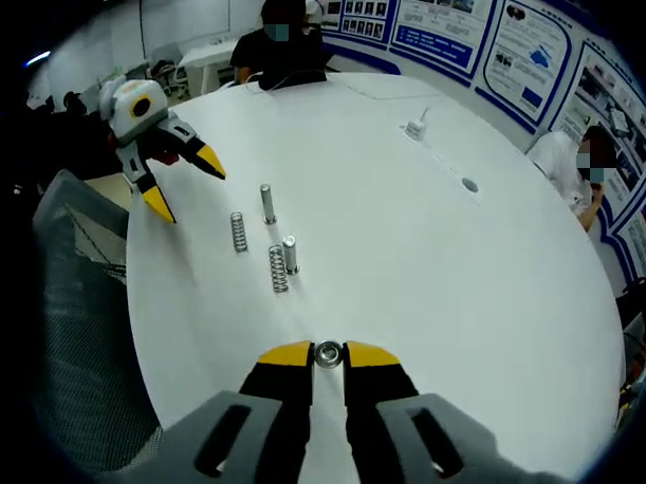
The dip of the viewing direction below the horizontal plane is 57 deg.
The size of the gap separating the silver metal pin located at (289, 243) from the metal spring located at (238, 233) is 55 mm.
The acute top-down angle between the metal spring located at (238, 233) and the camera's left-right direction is 71 deg.
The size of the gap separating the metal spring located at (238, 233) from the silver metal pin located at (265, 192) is 27 mm.
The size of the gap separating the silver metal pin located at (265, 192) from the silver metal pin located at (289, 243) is 64 mm.
